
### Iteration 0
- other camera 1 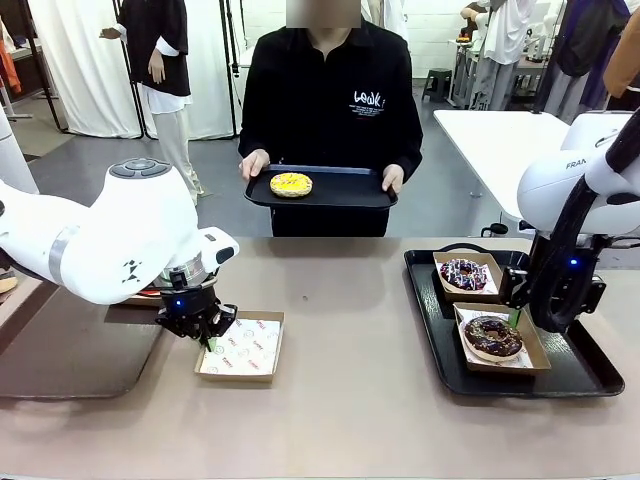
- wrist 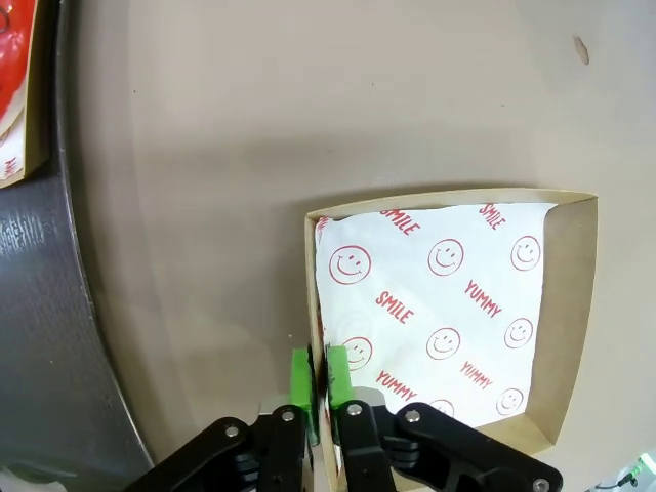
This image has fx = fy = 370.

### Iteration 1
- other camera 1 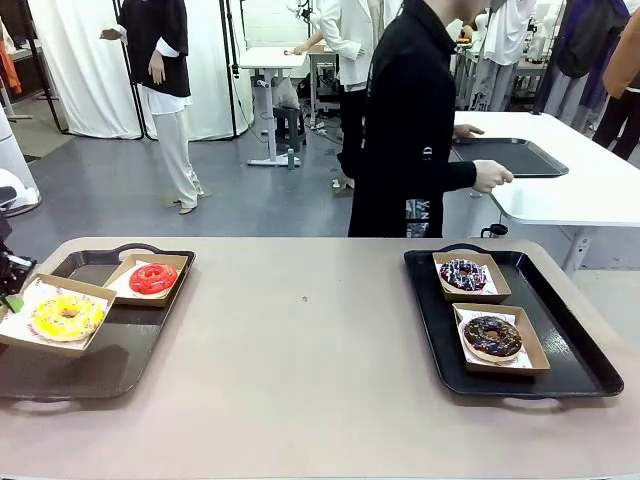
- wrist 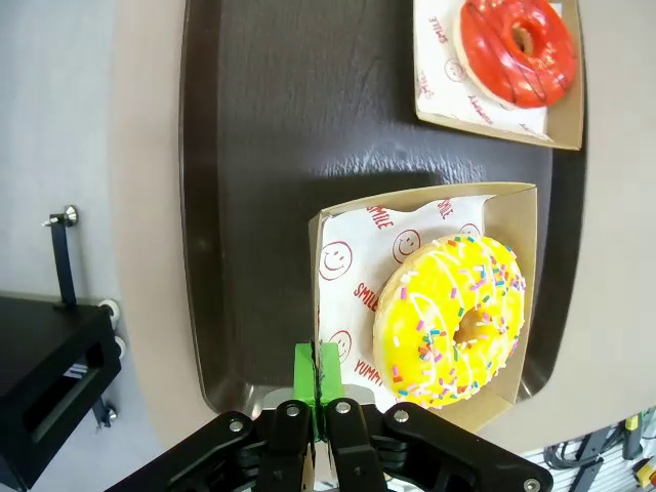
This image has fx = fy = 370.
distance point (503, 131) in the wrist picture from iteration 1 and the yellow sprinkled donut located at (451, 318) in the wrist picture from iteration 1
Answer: 0.138 meters
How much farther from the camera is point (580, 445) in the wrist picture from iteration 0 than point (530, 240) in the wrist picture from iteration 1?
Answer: 0.031 meters
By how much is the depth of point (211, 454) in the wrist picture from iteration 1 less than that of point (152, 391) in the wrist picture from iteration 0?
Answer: 0.091 meters
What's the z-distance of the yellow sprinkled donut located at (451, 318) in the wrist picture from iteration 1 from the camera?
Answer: 0.150 meters
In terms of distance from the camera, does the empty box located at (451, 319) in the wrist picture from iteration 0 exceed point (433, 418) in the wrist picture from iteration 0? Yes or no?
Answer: yes
